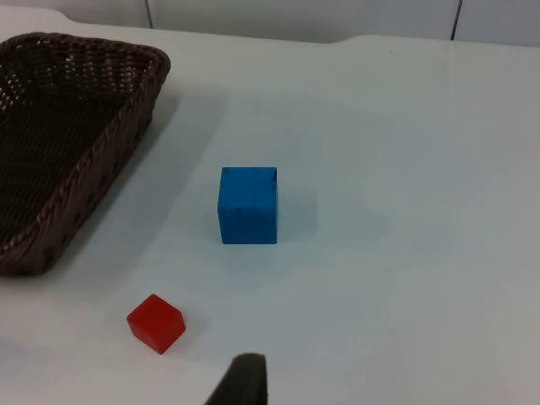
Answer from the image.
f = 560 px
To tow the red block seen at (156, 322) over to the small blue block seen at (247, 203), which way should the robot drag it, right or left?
right
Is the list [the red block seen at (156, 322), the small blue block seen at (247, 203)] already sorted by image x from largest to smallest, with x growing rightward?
no
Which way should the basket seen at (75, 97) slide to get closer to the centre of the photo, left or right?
right
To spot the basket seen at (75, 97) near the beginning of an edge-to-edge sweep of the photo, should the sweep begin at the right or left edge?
left
